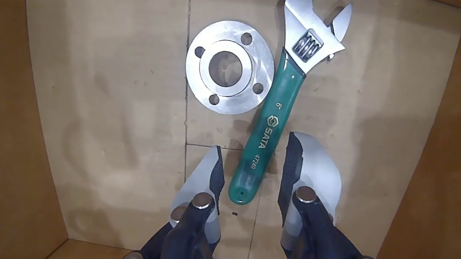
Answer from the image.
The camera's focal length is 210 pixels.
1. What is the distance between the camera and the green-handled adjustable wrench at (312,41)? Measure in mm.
The camera is 113 mm from the green-handled adjustable wrench at (312,41).
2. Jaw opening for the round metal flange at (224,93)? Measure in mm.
Probably around 53 mm.
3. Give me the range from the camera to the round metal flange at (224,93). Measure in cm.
It's roughly 12.5 cm from the lens.
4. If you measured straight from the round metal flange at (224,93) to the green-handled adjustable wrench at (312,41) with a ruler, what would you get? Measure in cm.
They're about 5.9 cm apart.
